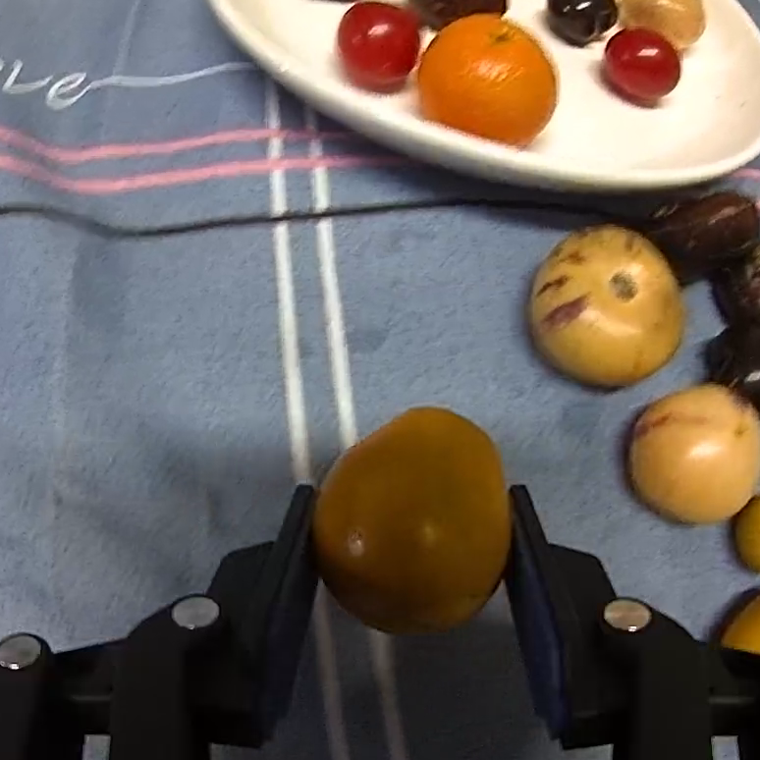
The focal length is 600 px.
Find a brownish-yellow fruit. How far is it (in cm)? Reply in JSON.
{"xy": [409, 519], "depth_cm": 9.2}
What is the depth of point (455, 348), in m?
0.17
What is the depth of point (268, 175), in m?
0.18
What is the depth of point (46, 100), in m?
0.18
